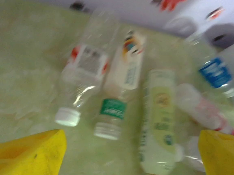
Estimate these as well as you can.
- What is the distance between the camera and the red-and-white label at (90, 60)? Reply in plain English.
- 0.250 m, roughly.
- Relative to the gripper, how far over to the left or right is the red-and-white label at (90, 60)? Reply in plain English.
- Close to 0.067 m to the left.
